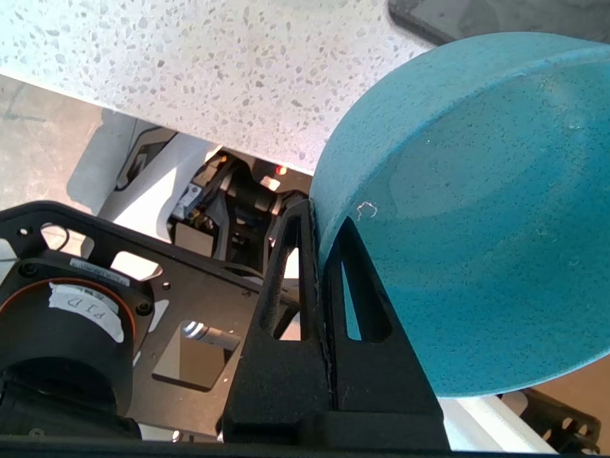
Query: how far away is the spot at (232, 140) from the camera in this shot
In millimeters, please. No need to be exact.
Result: 246 millimetres
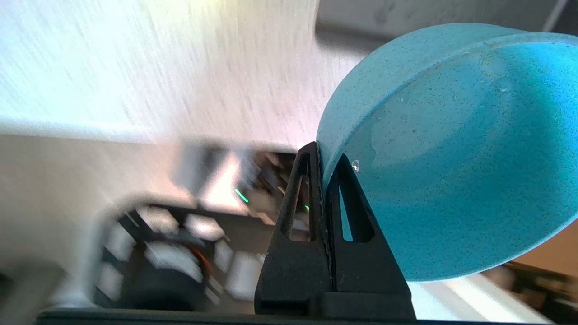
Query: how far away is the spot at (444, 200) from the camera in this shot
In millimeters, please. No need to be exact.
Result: 169 millimetres
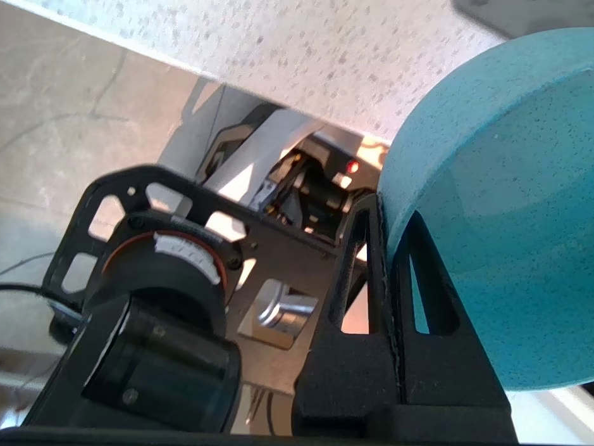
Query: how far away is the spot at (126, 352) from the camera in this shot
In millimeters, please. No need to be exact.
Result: 195 millimetres
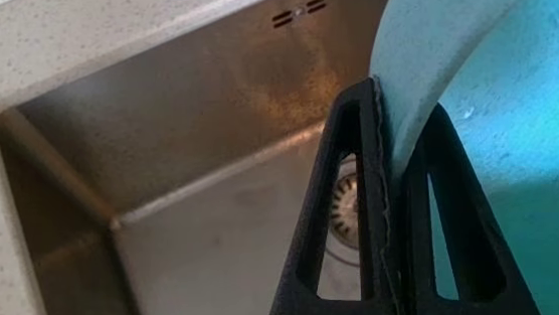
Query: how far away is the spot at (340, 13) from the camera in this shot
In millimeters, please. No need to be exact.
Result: 539 millimetres
